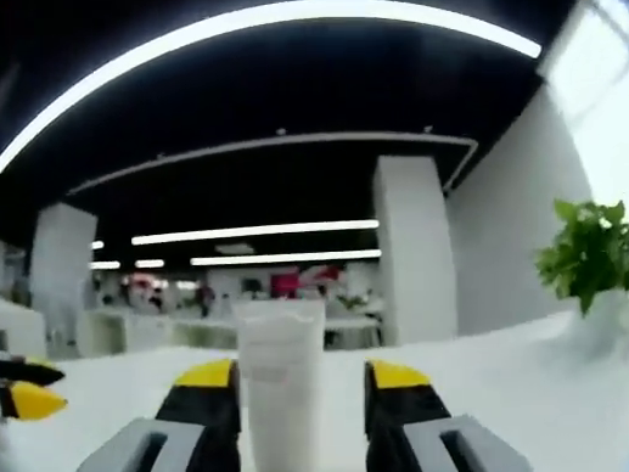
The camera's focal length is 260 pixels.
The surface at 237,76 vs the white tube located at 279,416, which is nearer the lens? white tube located at 279,416
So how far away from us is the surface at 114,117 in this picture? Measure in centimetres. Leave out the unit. 202.1
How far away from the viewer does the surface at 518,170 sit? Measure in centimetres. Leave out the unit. 203.8
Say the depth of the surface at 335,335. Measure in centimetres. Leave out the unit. 404.8
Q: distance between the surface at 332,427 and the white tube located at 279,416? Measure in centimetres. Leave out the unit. 24.3
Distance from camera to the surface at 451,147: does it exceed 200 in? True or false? false
